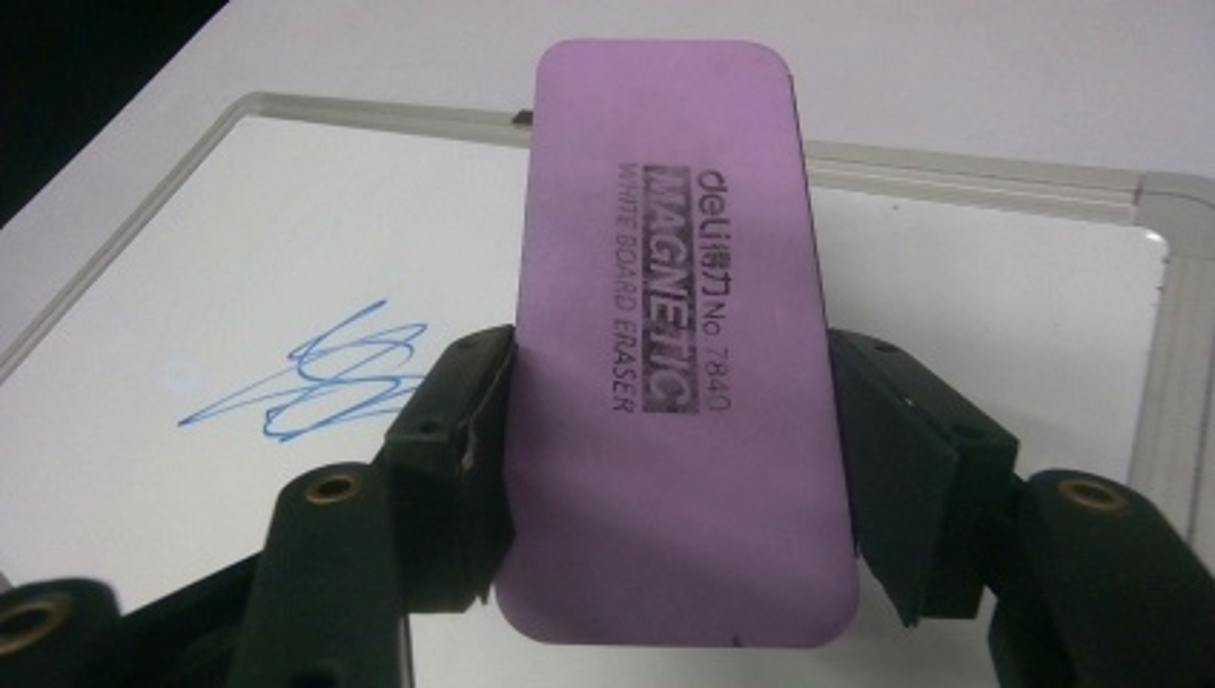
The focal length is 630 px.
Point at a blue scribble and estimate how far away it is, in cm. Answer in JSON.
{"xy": [342, 382], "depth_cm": 22.4}
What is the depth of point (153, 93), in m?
0.451
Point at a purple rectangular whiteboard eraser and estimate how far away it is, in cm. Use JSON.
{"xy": [677, 491], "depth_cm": 8.6}
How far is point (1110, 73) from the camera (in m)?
0.193
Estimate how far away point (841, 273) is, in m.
0.179
